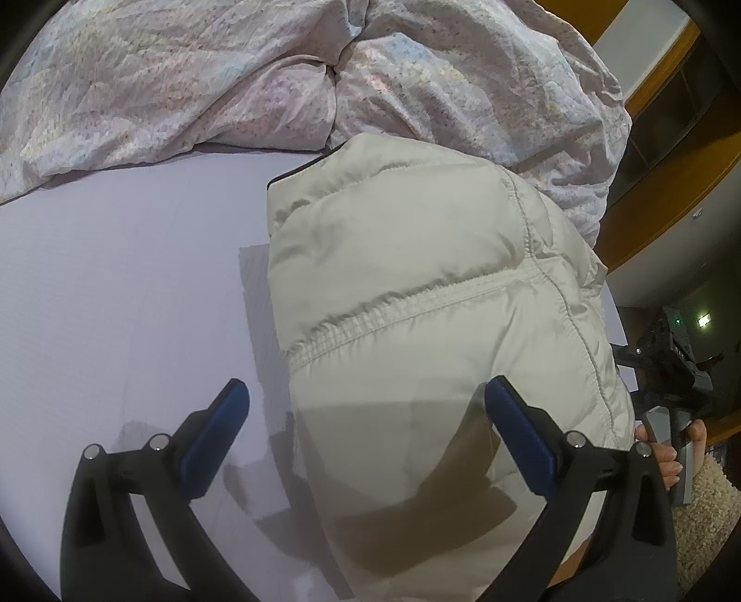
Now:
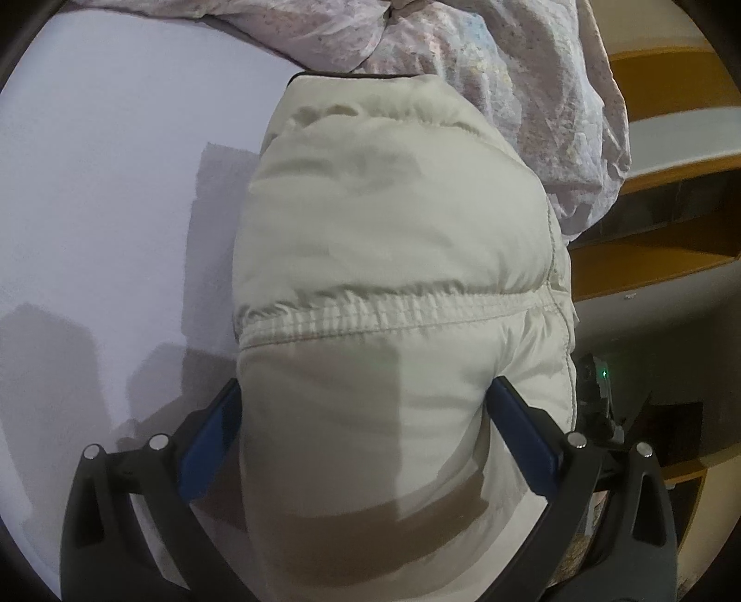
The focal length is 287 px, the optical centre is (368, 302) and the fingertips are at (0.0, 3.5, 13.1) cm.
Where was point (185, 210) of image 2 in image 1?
[240, 301]
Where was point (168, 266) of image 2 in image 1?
[238, 342]
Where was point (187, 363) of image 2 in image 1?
[266, 403]
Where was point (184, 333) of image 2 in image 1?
[259, 382]
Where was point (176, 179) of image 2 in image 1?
[226, 282]
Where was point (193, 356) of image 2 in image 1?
[268, 397]
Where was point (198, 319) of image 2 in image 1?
[267, 370]
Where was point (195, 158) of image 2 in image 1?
[234, 262]
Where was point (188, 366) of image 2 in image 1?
[266, 404]
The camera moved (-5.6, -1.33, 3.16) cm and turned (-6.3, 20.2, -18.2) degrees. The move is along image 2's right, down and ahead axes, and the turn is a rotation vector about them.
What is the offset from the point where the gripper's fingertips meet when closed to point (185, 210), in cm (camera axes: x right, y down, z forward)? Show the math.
Match in image 1: (240, 301)
Lens distortion: too large to triangulate
Estimated depth ~ 12.1 cm
Right of the camera ~ -9.5 cm
Down from the camera ~ -4.8 cm
From the fingertips = (right, down, depth) - fingertips = (-9.5, -4.8, 12.1) - (0.0, 3.5, 13.1) = (-9.5, -8.3, -1.0) cm
Would closing now pinch that exact spot? no
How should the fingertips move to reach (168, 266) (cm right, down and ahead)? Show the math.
Match in image 1: (238, 342)
Lens distortion: too large to triangulate
Estimated depth ~ 11.2 cm
Right of the camera ~ -9.6 cm
Down from the camera ~ -1.7 cm
From the fingertips = (right, down, depth) - fingertips = (-9.6, -1.7, 11.2) - (0.0, 3.5, 13.1) = (-9.6, -5.2, -1.9) cm
Would closing now pinch that exact spot? no
